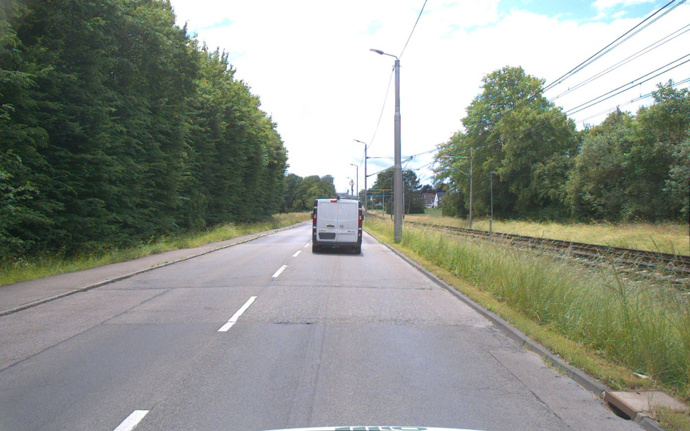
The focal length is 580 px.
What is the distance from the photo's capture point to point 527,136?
65213 mm

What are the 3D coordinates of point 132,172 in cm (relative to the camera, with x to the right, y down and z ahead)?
(-935, -163, 2485)

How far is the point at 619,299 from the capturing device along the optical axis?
6112 mm

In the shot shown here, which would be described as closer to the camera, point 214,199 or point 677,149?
point 677,149

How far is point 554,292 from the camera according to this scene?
842 cm

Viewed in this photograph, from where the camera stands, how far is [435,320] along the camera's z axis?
27.9 feet

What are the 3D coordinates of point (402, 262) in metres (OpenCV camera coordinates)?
(1.66, 1.55, 18.55)

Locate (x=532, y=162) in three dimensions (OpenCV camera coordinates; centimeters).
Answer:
(1974, -514, 6302)

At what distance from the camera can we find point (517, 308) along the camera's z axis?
915 centimetres

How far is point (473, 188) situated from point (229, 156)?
1525 inches

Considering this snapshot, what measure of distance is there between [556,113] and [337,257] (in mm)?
48542

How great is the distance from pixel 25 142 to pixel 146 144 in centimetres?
1036

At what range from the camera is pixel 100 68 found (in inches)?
824

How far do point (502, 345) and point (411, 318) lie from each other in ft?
6.25

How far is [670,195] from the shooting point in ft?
133

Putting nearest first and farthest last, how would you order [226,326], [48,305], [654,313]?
[654,313] < [226,326] < [48,305]

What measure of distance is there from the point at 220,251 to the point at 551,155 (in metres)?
45.1

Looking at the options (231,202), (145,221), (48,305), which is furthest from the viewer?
(231,202)

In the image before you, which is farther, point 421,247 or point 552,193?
point 552,193

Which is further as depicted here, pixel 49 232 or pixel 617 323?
pixel 49 232

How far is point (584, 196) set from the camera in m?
46.4

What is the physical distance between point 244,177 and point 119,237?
29148 millimetres

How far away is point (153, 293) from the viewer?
1119cm
